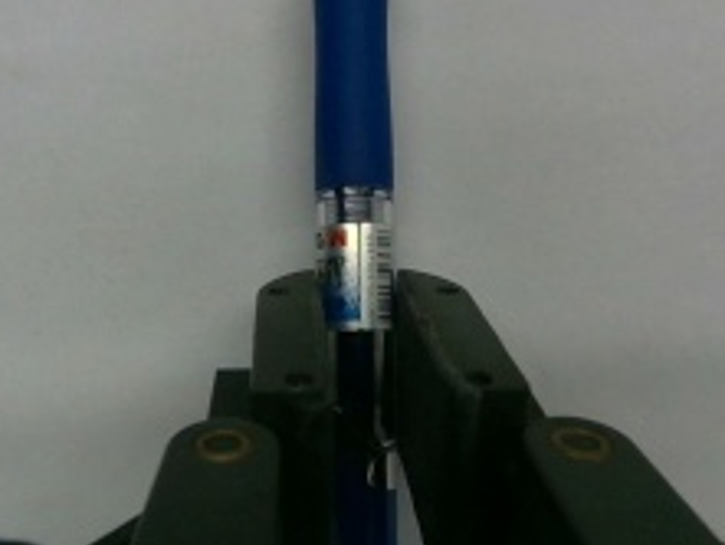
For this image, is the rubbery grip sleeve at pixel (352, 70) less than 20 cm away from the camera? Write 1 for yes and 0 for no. 1
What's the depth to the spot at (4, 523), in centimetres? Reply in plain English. The spot at (4, 523) appears at a camera distance of 10.7 cm.
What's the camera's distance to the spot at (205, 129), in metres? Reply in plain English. Relative to the camera, the spot at (205, 129) sits at a depth of 0.115 m.
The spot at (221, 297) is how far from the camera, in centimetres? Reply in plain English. The spot at (221, 297) is at a depth of 11.3 cm.
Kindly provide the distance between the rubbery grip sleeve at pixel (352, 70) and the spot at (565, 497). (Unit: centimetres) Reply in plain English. The rubbery grip sleeve at pixel (352, 70) and the spot at (565, 497) are 5.7 cm apart.
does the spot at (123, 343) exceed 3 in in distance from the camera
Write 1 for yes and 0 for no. 1
